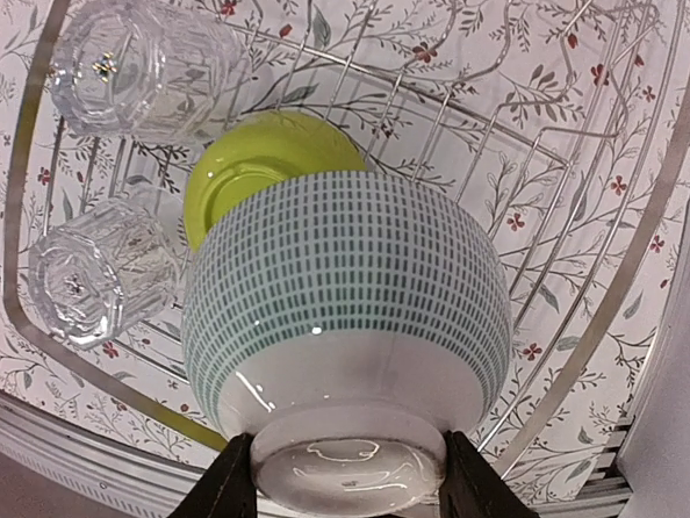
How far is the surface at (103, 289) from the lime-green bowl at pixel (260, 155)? ~10.1 centimeters
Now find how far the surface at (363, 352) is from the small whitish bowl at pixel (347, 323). ~0.7 centimeters
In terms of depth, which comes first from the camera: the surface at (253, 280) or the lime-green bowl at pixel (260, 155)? The surface at (253, 280)
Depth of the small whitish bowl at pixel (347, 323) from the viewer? ~8.2 centimeters
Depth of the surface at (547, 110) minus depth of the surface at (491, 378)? ~13.0 centimeters
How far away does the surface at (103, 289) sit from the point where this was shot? ~16.7 centimeters
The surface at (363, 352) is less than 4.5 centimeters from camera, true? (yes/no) No
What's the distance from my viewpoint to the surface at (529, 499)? ~31.9 centimeters
